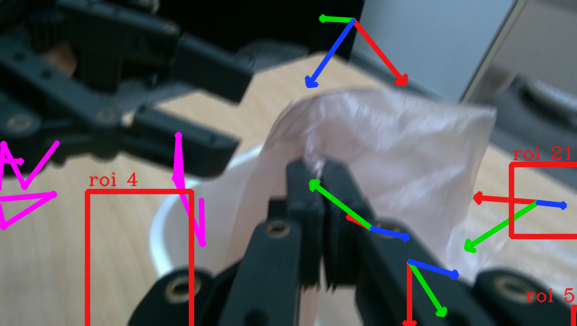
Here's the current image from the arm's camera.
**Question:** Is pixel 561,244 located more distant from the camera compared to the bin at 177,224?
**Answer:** yes

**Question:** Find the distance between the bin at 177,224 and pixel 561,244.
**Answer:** 0.40 m

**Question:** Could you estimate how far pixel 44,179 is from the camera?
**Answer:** 0.34 m

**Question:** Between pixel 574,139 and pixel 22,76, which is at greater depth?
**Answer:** pixel 574,139

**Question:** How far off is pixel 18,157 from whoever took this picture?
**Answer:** 0.10 m

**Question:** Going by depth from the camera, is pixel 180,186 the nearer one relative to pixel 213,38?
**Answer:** yes

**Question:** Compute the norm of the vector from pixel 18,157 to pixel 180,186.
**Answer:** 0.06 m

